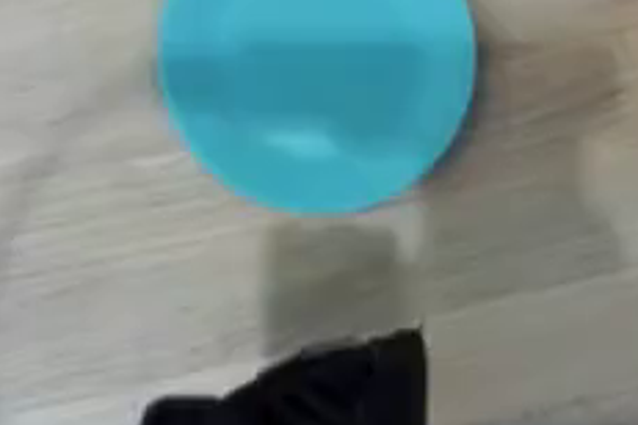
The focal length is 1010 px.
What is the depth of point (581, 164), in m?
0.39
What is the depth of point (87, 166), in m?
0.37
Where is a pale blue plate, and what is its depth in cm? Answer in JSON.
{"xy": [313, 28], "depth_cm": 36.9}
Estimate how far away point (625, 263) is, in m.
0.39
